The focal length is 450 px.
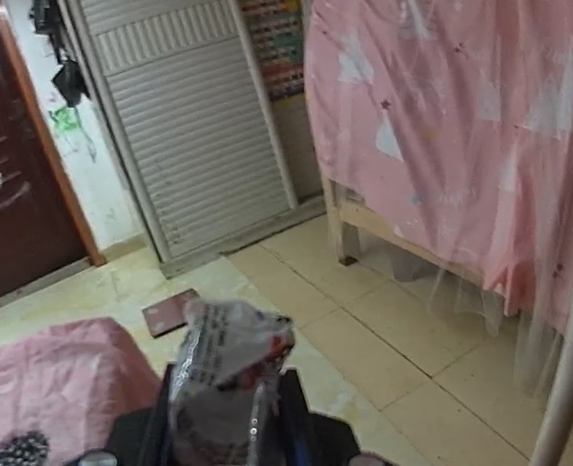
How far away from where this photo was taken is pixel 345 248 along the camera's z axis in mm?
1864

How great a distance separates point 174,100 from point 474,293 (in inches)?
59.46

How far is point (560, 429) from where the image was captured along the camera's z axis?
12.49 inches

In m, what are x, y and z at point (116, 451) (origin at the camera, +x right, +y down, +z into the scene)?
(-0.034, 0.044, 0.078)

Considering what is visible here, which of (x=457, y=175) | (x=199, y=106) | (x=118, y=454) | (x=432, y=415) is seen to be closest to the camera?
(x=118, y=454)

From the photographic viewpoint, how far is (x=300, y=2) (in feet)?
7.01

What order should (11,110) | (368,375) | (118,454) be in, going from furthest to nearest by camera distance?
(11,110) → (368,375) → (118,454)

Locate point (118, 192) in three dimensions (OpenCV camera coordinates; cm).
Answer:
(-99.4, -25.6, 251.7)

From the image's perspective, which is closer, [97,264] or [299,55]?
[299,55]

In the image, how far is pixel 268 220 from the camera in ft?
7.69

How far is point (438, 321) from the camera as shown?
142.0 cm

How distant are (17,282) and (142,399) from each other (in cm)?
262.7

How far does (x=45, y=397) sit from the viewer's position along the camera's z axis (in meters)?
0.29

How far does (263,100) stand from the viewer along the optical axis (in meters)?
2.13

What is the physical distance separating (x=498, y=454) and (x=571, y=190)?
63.7 centimetres

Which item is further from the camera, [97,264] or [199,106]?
[97,264]

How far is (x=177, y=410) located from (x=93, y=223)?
2.69m

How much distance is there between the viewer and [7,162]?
2.26 m

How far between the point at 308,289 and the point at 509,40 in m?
1.22

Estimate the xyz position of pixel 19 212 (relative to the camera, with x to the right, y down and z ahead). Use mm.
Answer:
(-1601, -156, 2352)

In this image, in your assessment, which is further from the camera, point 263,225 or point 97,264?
point 97,264

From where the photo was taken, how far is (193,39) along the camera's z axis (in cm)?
191.1

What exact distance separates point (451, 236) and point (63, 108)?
2129 mm
